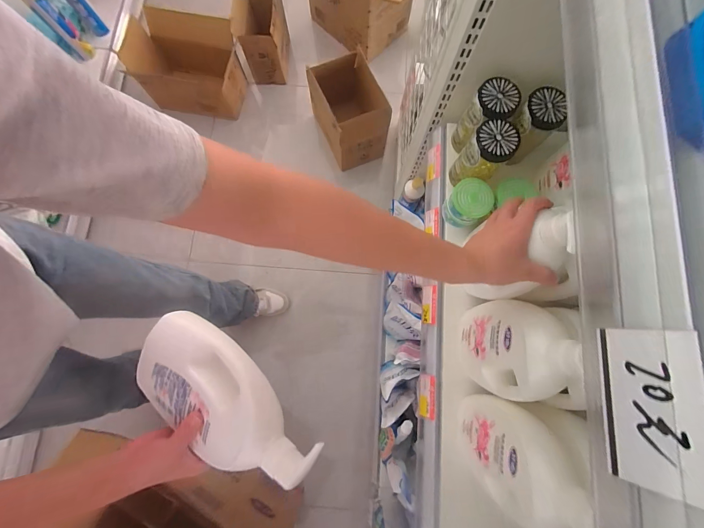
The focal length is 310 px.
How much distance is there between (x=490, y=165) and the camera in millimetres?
518

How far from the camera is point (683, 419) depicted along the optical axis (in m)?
0.133

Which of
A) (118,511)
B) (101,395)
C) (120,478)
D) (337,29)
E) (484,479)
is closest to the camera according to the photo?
(120,478)

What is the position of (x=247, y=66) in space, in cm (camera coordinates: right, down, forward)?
(-43.1, -82.0, 129.3)

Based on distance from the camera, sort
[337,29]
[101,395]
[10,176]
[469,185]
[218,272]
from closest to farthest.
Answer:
[10,176] < [469,185] < [101,395] < [218,272] < [337,29]

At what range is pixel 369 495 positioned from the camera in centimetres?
98.7

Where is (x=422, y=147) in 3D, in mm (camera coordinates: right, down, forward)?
(178, -293, 786)

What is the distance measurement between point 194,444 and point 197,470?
38 mm

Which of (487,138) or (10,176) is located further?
(487,138)

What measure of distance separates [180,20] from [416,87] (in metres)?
0.991

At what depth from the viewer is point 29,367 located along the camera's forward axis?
246 mm

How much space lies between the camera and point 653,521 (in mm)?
145

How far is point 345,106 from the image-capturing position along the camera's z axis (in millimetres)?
1364

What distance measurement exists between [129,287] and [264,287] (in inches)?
25.86

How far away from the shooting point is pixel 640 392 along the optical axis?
5.75 inches

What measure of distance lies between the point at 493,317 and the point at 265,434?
0.329 meters

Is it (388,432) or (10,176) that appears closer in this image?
(10,176)

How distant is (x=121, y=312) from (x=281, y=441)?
20.44 inches

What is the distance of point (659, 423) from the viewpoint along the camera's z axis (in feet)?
0.456

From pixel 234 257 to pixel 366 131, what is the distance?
0.659 metres

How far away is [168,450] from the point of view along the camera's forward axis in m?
0.345

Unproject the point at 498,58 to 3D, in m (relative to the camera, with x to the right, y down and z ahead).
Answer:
(0.280, -0.393, 0.597)
